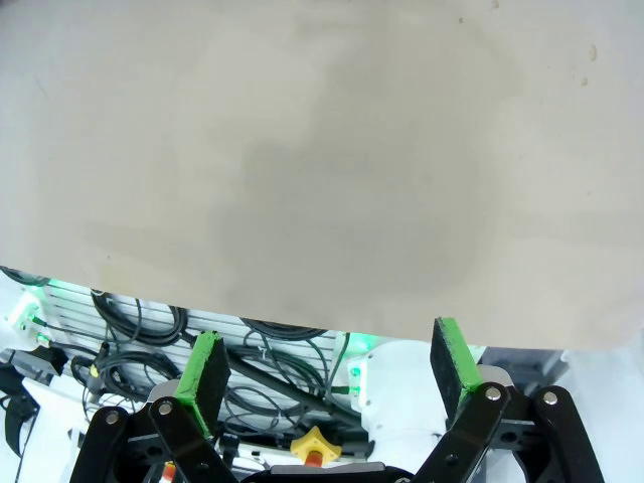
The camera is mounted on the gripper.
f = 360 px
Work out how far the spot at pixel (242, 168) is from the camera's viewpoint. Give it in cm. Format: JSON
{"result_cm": 25}
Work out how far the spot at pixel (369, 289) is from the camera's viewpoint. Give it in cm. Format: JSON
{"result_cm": 31}
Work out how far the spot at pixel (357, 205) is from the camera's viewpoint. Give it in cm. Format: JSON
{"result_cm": 26}
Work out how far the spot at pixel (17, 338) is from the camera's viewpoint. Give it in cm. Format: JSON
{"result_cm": 55}
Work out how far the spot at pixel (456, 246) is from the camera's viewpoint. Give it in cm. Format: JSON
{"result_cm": 27}
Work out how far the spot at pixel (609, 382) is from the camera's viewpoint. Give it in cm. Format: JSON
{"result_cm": 113}
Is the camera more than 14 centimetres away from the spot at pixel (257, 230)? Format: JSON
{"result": true}
